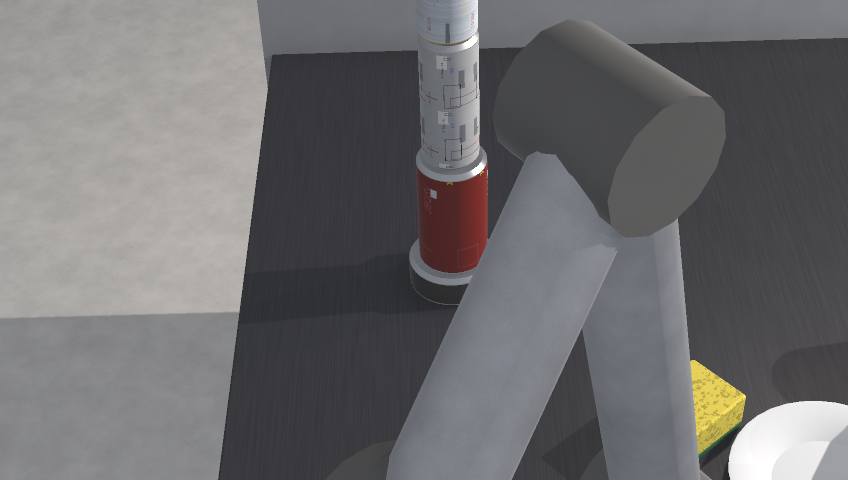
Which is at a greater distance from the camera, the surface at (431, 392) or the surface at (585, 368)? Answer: surface at (585, 368)
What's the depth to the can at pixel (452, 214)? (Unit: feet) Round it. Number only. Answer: 4
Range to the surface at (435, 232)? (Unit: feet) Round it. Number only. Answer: 4
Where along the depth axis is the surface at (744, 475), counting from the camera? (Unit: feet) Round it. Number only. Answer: 4
